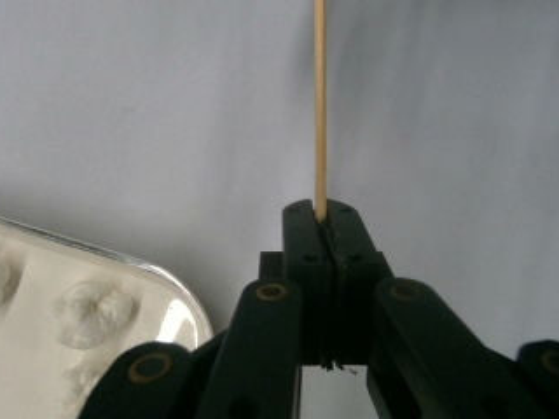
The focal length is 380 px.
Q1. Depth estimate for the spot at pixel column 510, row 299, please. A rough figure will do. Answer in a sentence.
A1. The distance between the camera and the spot at pixel column 510, row 299 comes out to 14 cm.

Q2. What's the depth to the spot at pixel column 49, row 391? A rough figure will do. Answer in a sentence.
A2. Along the camera's viewing axis, the spot at pixel column 49, row 391 is 13 cm out.

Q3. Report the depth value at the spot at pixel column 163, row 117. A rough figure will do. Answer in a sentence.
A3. The range from the camera to the spot at pixel column 163, row 117 is 14 cm.

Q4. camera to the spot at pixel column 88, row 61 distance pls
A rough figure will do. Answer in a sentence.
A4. Along the camera's viewing axis, the spot at pixel column 88, row 61 is 14 cm out.

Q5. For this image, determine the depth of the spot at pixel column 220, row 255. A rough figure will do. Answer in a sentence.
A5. The camera sees the spot at pixel column 220, row 255 at a depth of 14 cm.

